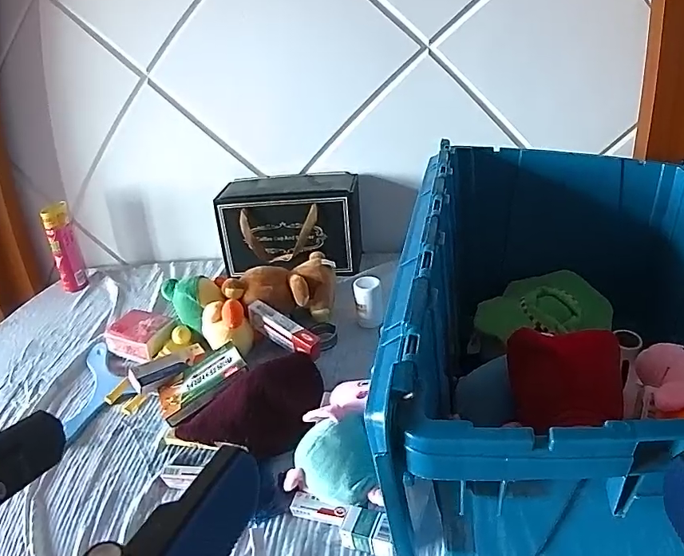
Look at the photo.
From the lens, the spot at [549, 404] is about 37.1 cm away.
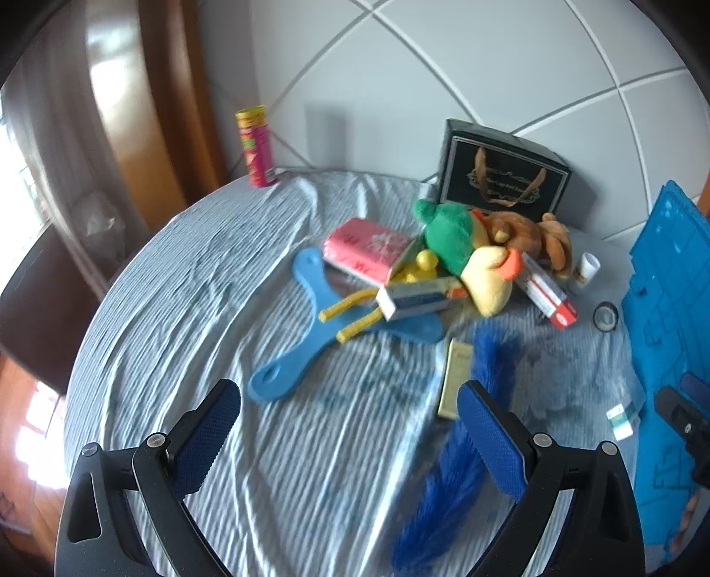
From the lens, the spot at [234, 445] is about 27.0 cm away.
